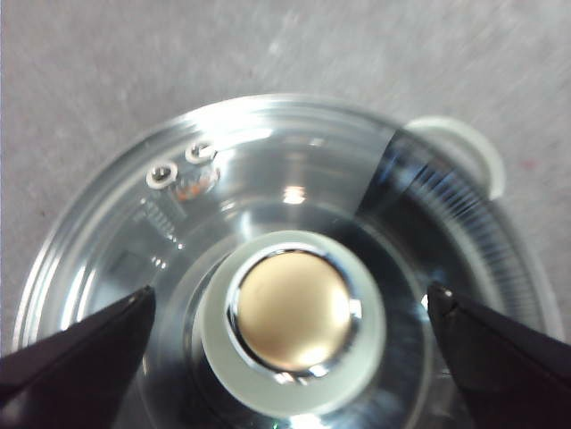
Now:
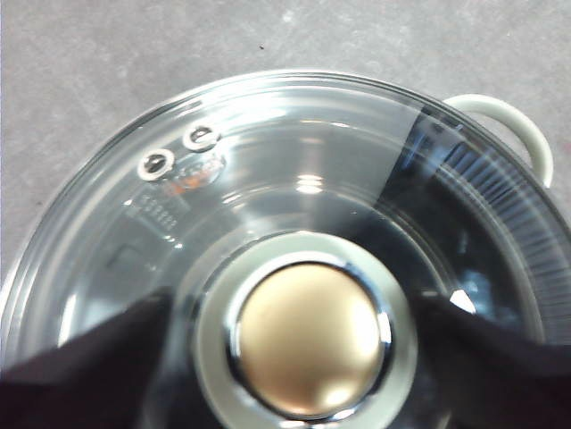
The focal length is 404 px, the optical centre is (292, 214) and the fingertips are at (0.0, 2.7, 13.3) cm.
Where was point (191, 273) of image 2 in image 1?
[190, 271]
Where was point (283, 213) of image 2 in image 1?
[272, 220]
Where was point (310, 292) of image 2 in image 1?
[295, 273]
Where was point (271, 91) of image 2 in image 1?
[261, 115]
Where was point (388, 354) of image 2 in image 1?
[356, 323]
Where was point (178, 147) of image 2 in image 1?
[180, 161]
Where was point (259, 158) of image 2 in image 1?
[250, 172]
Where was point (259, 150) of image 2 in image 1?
[250, 165]
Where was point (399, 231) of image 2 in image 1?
[376, 237]
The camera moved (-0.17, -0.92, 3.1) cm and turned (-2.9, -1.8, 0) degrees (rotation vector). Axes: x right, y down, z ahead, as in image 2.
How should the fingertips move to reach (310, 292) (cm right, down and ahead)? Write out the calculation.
Same point in image 1: (295, 273)
Lens distortion: small
Without the rotation = (295, 273) rotated by (2.9, 1.8, 0) degrees = (308, 252)
Parallax in y = 252 − 292 = -40 px
Pixels from centre = 252 − 214 = 38 px
Depth = (focal length × move down − pixels from centre × move ahead) / parallax = (404 × (-0.92) − 38 × 3.1) / (-40) = (-371.68 − 117.8) / (-40) = -489.48 / (-40) = 12.2 cm
Right of the camera = (x − centre x) × depth / focal length = (310 − 292) × 12.2 / 404 = 0.5 cm
Down from the camera = (y − centre y) × depth / focal length = (292 − 214) × 12.2 / 404 = 2.4 cm
Offset = (right, down, depth) − fingertips = (0.5, 2.4, 12.2) − (0.0, 2.7, 13.3) = (0.5, -0.3, -1.1) cm
Is that point where the fingertips would close? yes
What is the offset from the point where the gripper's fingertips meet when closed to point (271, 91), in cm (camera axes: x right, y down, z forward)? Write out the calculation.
Same point in image 1: (261, 115)
Lens distortion: small
Without the rotation = (261, 115) rotated by (2.9, 1.8, 0) degrees = (273, 93)
Parallax in x = 273 − 271 = 2 px, too small to triangulate
Depth ≈ 19.5 cm
Right of the camera = (x − centre x) × depth / focal length = (271 − 292) × 19.5 / 404 = -1.0 cm
Down from the camera = (y − centre y) × depth / focal length = (91 − 214) × 19.5 / 404 = -5.9 cm
Offset = (right, down, depth) − fingertips = (-1.0, -5.9, 19.5) − (0.0, 2.7, 13.3) = (-1.0, -8.6, 6.2) cm
Is that point where the fingertips would close? no
